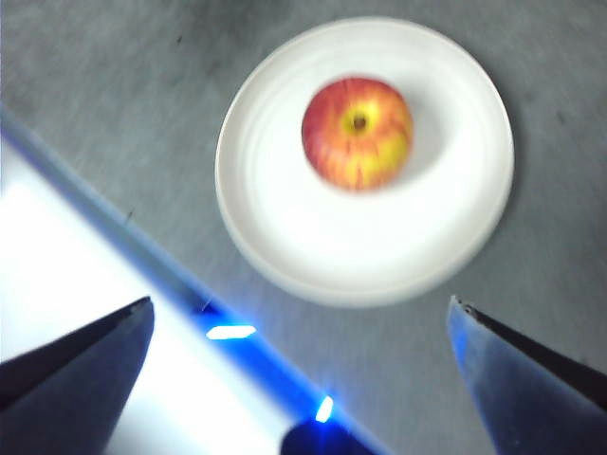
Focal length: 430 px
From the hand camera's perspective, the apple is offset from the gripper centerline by 37 mm up.
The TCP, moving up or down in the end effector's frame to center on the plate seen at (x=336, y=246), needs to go 51 mm down.
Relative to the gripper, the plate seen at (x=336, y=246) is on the right.
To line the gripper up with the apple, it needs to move 27 mm to the right.
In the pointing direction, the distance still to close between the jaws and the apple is 138 mm.
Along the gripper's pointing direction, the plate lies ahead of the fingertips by 163 mm.
